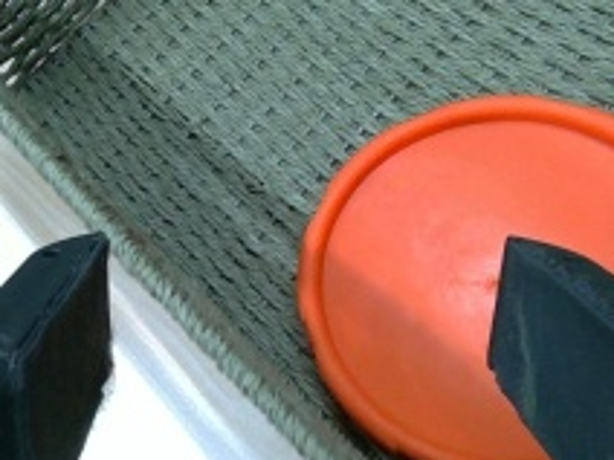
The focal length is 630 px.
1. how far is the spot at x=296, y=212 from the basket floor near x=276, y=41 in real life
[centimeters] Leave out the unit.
10.0
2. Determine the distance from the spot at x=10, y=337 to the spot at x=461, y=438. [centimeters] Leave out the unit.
18.9
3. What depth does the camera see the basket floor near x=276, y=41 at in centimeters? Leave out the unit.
32.9
